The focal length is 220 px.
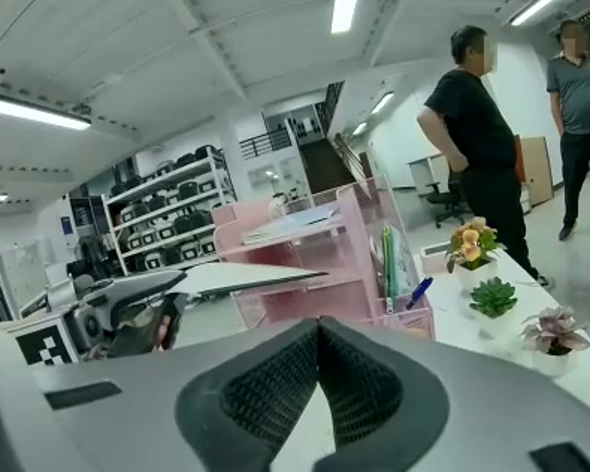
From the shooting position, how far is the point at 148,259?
3.257 meters

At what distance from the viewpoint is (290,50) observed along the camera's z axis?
2.331 meters

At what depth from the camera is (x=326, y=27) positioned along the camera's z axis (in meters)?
1.974

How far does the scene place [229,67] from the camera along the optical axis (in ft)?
7.452

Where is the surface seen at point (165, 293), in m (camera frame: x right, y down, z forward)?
(-0.139, 0.063, 0.229)

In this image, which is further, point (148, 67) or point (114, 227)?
point (114, 227)

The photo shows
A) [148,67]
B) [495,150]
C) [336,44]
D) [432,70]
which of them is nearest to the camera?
[495,150]

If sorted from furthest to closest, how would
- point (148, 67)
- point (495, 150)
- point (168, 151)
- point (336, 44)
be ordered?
point (168, 151)
point (336, 44)
point (148, 67)
point (495, 150)

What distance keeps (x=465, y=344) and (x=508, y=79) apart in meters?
3.695

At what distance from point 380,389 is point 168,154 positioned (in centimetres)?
455.7

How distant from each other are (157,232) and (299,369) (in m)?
3.757

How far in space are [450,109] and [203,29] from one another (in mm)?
2116

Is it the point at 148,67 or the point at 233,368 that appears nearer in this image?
the point at 233,368

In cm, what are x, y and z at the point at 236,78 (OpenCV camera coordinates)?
(-86.3, -214.1, 264.9)

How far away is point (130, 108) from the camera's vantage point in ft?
8.232

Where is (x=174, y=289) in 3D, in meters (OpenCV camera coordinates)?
(-0.129, 0.058, 0.231)

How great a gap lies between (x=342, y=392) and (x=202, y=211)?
333.3 centimetres

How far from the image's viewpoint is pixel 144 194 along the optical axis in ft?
10.832

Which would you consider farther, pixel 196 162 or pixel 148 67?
pixel 196 162

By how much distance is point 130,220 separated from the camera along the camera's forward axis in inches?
128.12

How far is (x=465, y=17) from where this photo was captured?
1684 mm

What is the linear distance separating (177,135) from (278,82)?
6.068 feet

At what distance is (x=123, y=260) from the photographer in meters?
3.254
